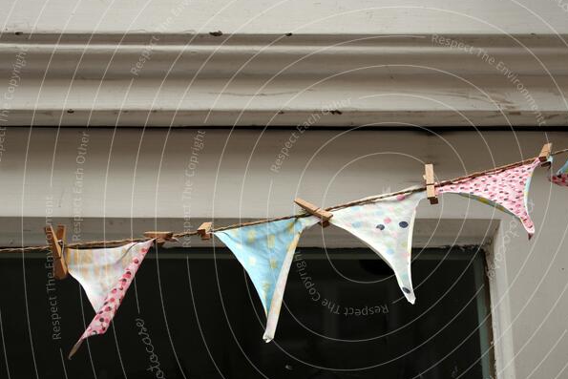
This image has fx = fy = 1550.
1. Can you tell if the bunting flag near (267, 259) is more than 9.5 feet away from the camera?
No
2. Say how far the bunting flag near (267, 259) is from the wooden clothespin near (57, 249). Say it as you would aloud.
One foot
3. Measure the pennant with pink dots near (105, 280) to pixel (473, 341), straight line. Say it as you would aloud.
Two feet
4. The pennant with pink dots near (105, 280) — depth? Say it as you would aloud.
Seven feet
